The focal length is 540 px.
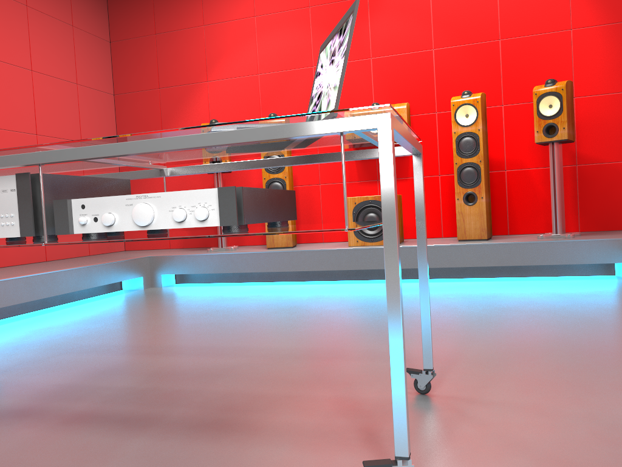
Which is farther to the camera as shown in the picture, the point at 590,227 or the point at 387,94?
the point at 387,94

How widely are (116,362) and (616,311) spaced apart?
211 centimetres

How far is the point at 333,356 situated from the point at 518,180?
9.26ft

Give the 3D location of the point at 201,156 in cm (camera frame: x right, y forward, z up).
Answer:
(-30, 149, 21)

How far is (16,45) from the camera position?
4080mm

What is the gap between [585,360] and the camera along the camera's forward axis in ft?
5.55

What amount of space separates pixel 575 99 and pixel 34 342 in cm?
387

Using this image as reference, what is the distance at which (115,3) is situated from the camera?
5.11 meters

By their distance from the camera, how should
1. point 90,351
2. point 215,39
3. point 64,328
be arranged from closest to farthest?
1. point 90,351
2. point 64,328
3. point 215,39

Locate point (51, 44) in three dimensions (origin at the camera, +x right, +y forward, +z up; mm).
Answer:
(-2133, 4425, 1554)

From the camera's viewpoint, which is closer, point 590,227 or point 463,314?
point 463,314

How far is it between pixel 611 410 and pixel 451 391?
38 cm

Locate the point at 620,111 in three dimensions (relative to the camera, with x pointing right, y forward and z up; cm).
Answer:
(225, 391, 88)

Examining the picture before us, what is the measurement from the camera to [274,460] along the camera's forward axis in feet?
3.70

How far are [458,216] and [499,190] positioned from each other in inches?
24.2

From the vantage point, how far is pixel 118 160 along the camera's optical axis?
146 cm

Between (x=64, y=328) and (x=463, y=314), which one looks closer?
(x=463, y=314)

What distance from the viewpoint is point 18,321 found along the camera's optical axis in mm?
3016

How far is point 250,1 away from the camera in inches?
185

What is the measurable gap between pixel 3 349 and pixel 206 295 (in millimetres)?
1423

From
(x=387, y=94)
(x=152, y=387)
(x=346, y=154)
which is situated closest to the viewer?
(x=346, y=154)

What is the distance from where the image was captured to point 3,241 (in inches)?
67.4

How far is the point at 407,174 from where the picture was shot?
173 inches
